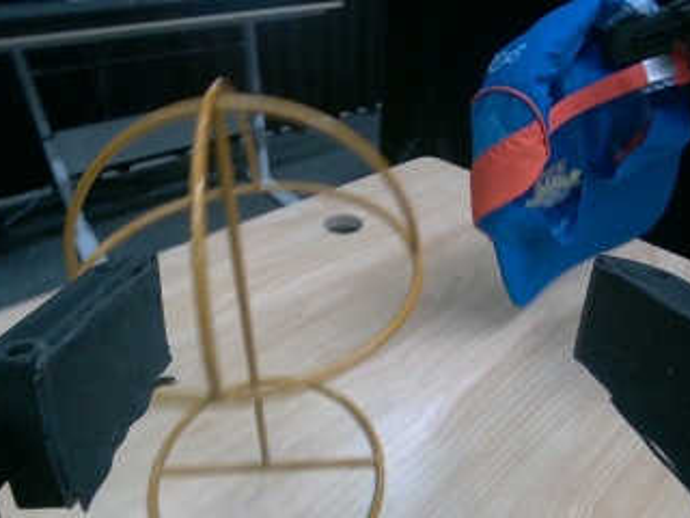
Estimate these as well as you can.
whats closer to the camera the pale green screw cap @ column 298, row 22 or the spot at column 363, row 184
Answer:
I can't tell, because I don't see any pale green screw cap.
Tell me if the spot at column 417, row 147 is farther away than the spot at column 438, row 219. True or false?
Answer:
true
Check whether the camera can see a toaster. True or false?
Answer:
false
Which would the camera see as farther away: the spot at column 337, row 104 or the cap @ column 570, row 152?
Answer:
the spot at column 337, row 104
